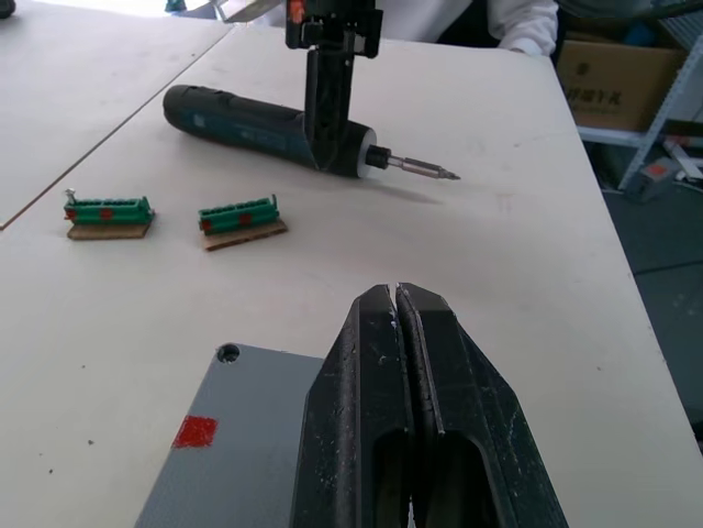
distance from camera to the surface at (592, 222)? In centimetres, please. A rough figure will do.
Somewhere near 30 cm.
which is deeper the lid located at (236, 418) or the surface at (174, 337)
My answer is the surface at (174, 337).
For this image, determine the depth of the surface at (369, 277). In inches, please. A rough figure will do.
Estimated at 10 in.
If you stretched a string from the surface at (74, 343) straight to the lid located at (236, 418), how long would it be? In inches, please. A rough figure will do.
5 in
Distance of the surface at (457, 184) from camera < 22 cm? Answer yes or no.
no
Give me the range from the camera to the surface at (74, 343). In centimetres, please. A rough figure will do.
The depth is 21 cm.
